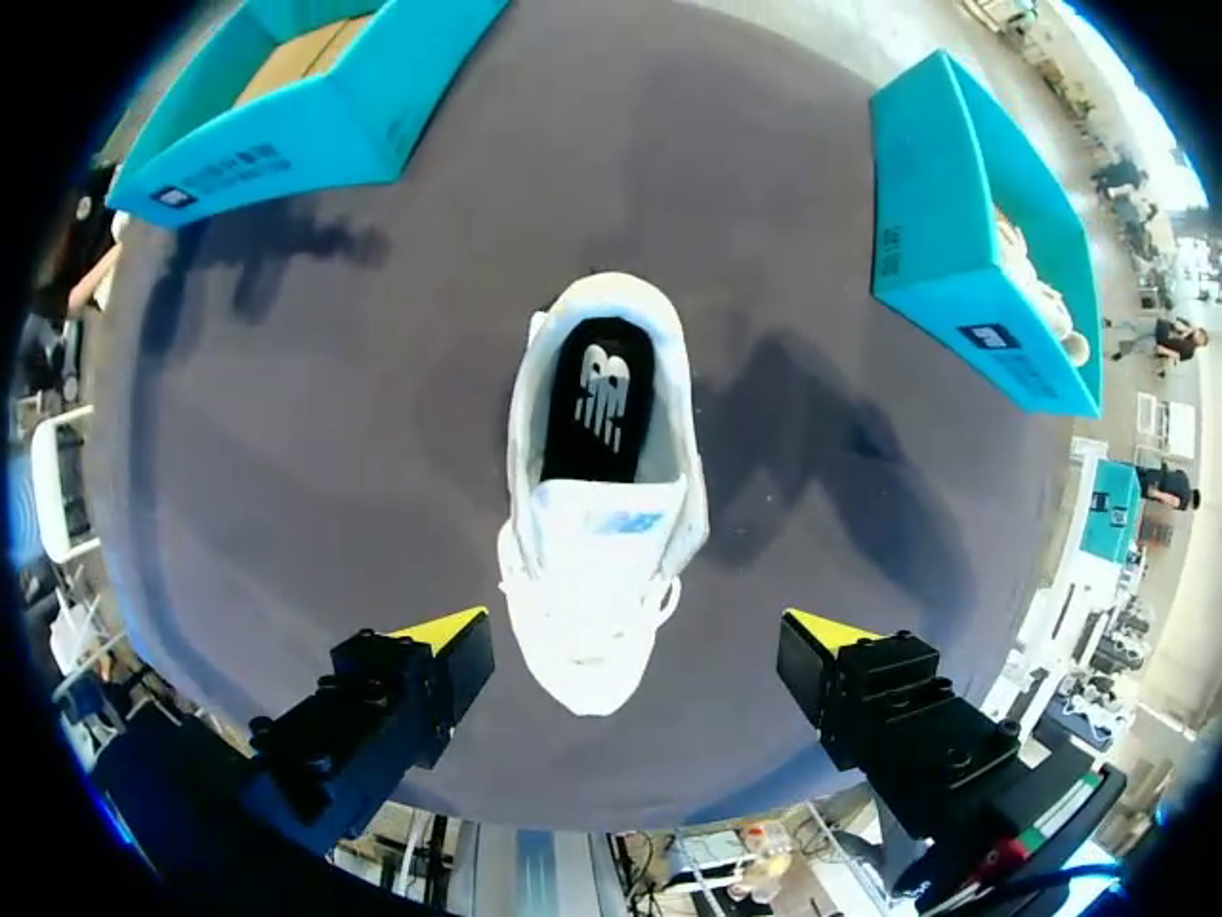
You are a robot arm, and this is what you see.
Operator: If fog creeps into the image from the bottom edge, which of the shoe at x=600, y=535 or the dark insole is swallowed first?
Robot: the shoe
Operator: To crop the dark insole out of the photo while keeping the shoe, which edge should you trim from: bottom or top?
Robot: top
